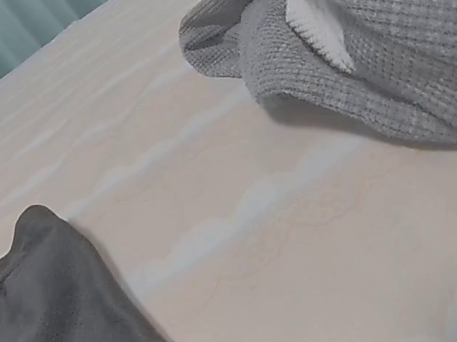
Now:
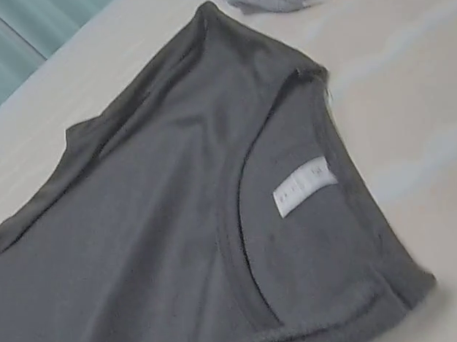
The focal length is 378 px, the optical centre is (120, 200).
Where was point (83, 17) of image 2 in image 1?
[3, 69]
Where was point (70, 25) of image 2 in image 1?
out of view
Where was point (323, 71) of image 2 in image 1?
out of view
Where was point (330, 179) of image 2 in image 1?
out of view
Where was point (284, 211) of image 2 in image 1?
out of view
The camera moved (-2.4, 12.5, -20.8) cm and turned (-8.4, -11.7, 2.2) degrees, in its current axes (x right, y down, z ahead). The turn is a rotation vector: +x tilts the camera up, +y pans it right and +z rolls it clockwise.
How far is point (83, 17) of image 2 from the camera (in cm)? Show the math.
Match in image 1: (3, 69)
Lens distortion: too large to triangulate
Depth ≈ 149.0 cm
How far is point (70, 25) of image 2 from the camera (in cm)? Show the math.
Match in image 1: out of view, so can't triangulate
Depth ≈ 151.8 cm
